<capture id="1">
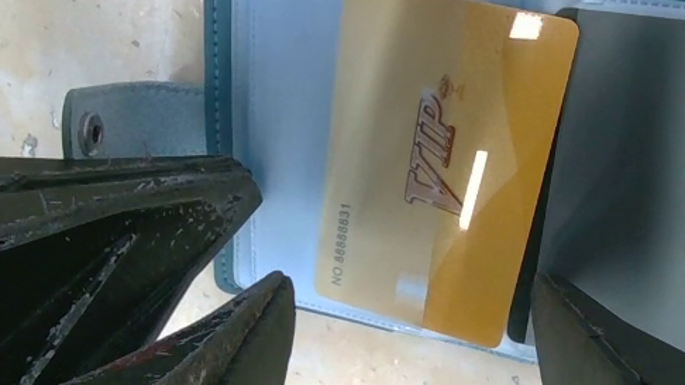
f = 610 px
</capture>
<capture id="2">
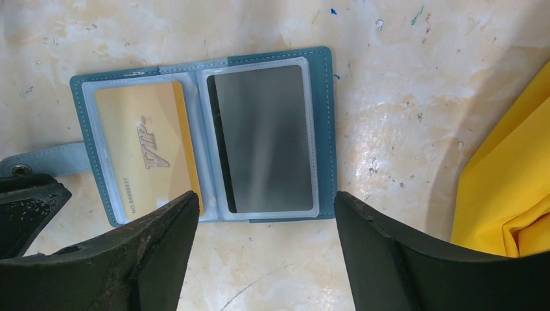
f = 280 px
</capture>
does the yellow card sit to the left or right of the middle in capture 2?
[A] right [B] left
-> B
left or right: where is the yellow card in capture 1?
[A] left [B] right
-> B
